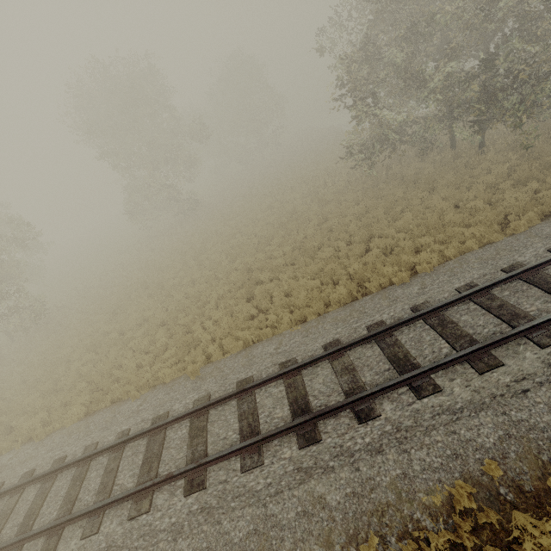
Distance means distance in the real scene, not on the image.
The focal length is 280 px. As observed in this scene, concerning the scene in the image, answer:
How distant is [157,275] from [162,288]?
13.7 ft

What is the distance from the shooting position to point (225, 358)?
967 cm

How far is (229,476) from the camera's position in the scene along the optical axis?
6.09 metres

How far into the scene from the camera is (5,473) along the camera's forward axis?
8.85 metres

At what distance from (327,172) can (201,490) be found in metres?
24.4

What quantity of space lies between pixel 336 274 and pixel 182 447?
8.03 metres

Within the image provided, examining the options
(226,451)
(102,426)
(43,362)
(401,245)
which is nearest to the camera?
(226,451)

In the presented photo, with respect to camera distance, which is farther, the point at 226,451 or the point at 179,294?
the point at 179,294

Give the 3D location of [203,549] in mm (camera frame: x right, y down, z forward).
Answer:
(-1385, 5284, 5309)

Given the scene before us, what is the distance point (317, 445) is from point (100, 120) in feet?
103

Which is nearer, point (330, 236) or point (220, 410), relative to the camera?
point (220, 410)

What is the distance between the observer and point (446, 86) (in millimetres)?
12891

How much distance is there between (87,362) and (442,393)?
15077mm

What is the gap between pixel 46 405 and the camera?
37.8 feet

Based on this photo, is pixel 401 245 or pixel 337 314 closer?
pixel 337 314

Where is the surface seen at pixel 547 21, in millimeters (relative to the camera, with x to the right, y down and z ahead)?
(10014, -9350, 10125)

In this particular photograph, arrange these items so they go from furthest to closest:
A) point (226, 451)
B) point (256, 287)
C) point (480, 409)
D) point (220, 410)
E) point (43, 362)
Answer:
point (43, 362) > point (256, 287) > point (220, 410) > point (226, 451) > point (480, 409)

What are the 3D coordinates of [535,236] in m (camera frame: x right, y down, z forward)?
(8.21, -1.24, 8.72)

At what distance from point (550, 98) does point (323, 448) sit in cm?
1799

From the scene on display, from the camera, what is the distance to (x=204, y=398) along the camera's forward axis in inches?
320

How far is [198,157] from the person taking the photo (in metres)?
29.0

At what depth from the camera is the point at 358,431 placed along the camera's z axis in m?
5.84
